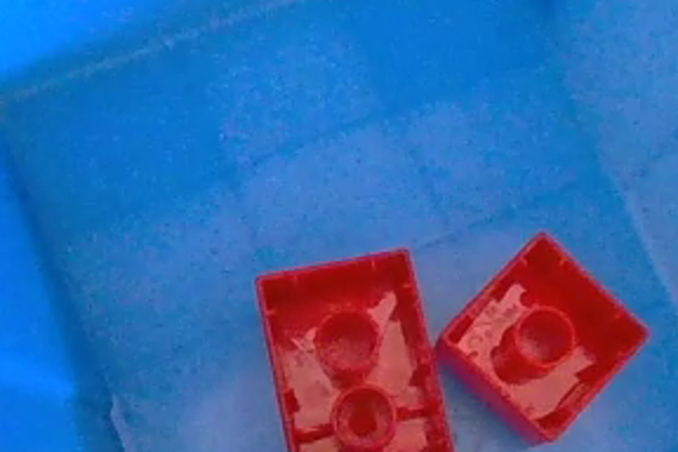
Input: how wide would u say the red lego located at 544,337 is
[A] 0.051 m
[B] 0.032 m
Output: [B] 0.032 m
